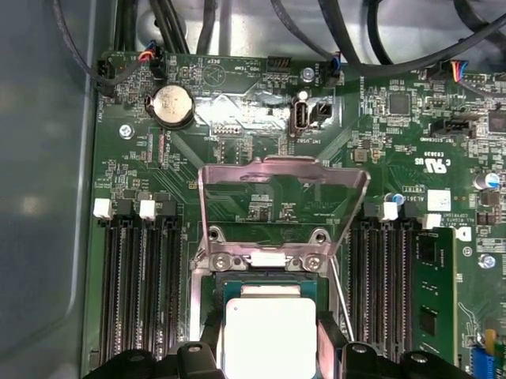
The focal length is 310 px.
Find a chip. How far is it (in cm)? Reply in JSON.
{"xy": [398, 100], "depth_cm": 17.3}
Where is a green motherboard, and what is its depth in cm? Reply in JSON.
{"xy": [425, 290], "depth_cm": 15.2}
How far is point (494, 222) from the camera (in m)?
0.171
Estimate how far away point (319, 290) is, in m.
0.163
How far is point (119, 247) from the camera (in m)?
0.156
